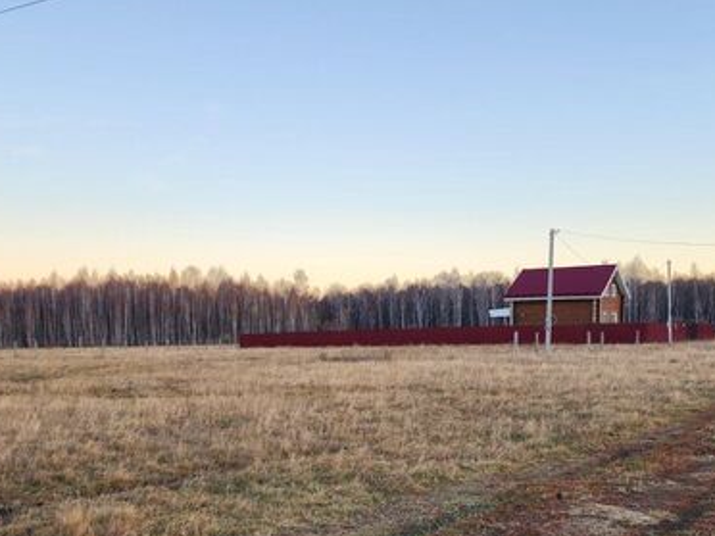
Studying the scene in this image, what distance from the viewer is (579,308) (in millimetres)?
60467

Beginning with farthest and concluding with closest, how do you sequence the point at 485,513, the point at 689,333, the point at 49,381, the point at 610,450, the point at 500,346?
1. the point at 689,333
2. the point at 500,346
3. the point at 49,381
4. the point at 610,450
5. the point at 485,513

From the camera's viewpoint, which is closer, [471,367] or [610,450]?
[610,450]

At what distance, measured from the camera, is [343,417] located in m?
16.9

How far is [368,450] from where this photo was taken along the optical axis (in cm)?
1307

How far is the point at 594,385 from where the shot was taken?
23.1m

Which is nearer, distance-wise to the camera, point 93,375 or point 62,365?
point 93,375

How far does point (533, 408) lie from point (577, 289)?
43.8 meters

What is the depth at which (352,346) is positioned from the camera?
54.9m

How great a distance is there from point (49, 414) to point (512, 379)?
13089 millimetres

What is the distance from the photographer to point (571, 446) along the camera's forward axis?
13728mm

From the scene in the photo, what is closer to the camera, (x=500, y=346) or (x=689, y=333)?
(x=500, y=346)

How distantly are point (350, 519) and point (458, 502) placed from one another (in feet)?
4.57

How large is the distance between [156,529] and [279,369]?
23.7 meters

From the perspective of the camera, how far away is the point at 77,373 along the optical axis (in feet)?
112

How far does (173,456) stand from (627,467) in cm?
655

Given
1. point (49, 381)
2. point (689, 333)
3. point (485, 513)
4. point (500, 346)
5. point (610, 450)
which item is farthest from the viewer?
point (689, 333)

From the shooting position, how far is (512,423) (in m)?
16.0

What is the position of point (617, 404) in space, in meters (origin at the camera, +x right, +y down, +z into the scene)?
(5.54, 2.91, 18.60)

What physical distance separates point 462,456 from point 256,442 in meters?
3.36

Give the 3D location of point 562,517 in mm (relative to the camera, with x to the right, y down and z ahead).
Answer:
(2079, 2542, 8881)

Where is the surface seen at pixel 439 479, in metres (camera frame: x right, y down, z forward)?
(1.04, 2.70, 11.11)

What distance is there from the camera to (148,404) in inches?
766
